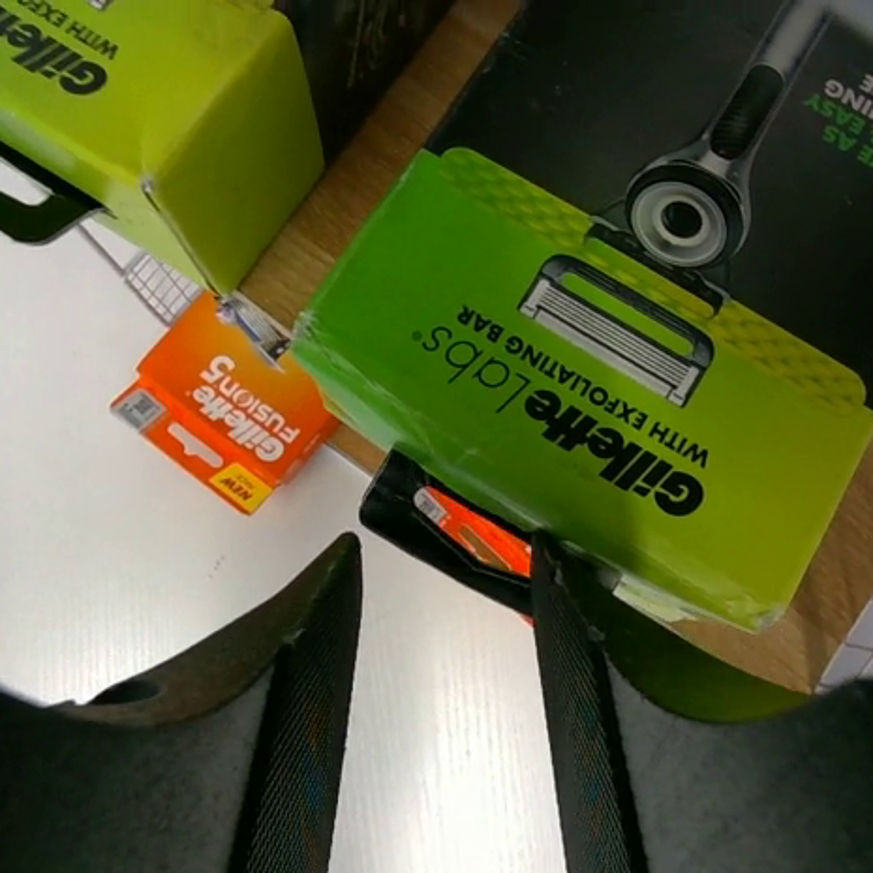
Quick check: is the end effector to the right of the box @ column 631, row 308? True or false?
false
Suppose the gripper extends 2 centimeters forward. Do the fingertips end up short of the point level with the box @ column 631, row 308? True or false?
true
